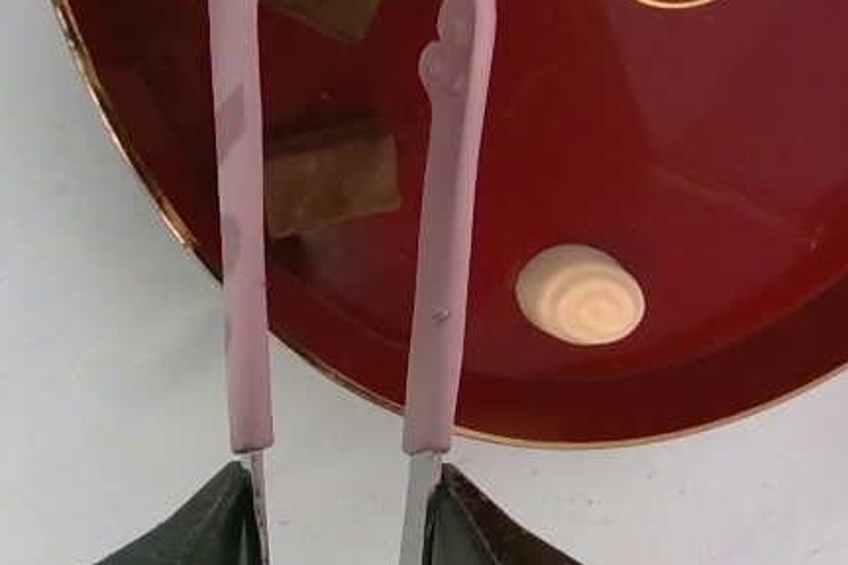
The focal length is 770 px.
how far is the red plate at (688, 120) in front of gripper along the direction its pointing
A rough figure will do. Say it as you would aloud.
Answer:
Eleven centimetres
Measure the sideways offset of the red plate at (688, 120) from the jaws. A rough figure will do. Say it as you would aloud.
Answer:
Right nine centimetres
